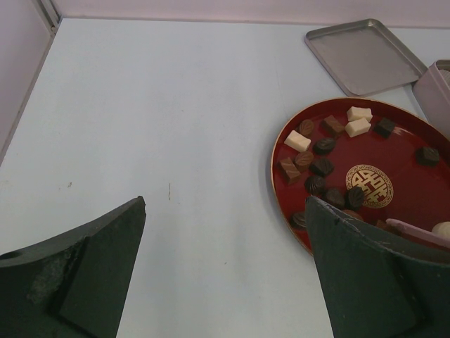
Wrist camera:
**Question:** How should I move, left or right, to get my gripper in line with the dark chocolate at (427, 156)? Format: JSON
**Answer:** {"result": "right"}

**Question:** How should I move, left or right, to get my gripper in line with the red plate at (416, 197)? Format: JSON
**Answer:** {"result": "right"}

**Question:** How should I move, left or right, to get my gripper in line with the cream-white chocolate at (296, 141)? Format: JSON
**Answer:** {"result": "right"}

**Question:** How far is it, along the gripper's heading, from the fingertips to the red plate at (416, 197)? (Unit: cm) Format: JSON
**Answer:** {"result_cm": 14.0}

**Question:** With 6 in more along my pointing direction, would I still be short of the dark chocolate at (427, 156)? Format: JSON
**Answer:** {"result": true}

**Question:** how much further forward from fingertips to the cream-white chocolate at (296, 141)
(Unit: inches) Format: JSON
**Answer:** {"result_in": 8.6}

